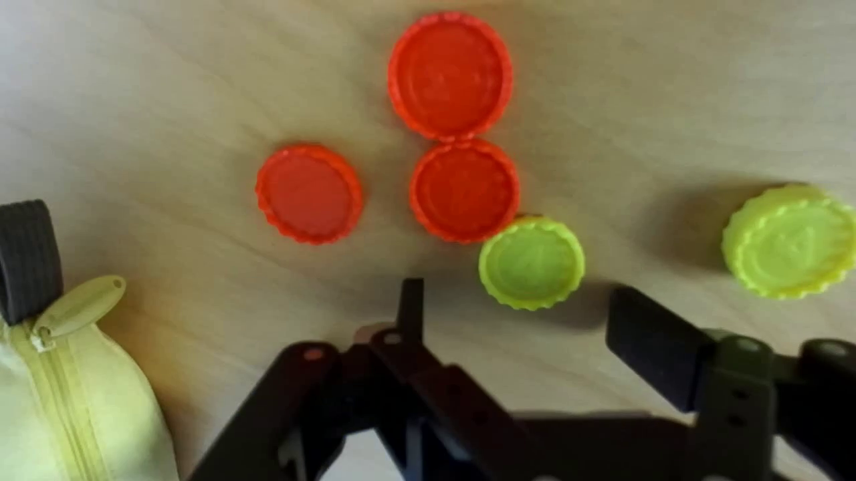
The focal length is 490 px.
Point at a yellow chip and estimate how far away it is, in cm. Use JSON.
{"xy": [532, 262], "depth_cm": 15.1}
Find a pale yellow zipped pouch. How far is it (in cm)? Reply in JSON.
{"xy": [79, 408], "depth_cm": 16.9}
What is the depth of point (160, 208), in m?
0.162
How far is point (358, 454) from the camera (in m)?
0.222
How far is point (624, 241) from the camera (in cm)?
15.1
